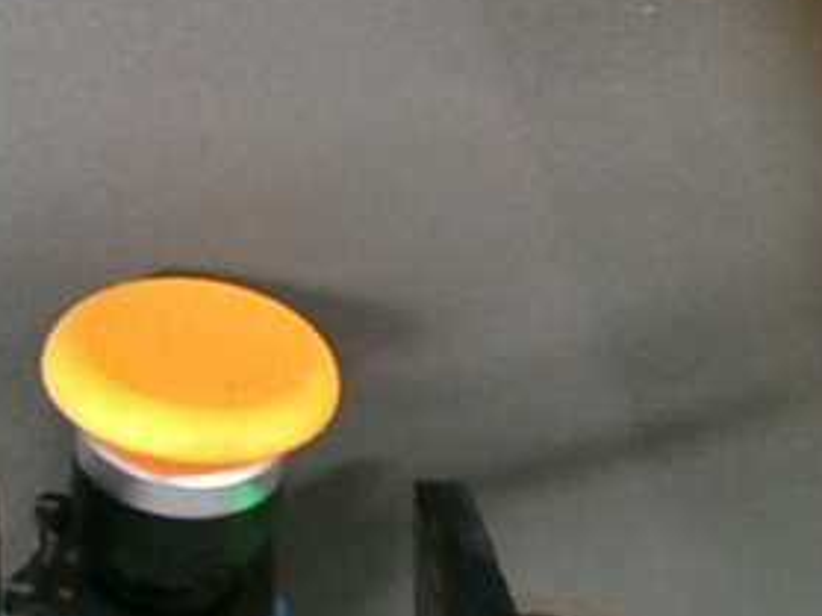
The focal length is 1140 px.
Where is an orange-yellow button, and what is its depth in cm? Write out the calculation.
Location: (184, 372)
Opposite edges: (42, 374), (337, 374)
Span in the image = 337 - 42 = 295 px
Physical span ≈ 3.9 cm
Depth = focal length · physical span / span in the image = 1140 · 3.9 / 295 = 15.1 cm
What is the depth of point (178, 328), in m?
0.156
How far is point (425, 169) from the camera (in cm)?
16.5
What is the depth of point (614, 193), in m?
0.165
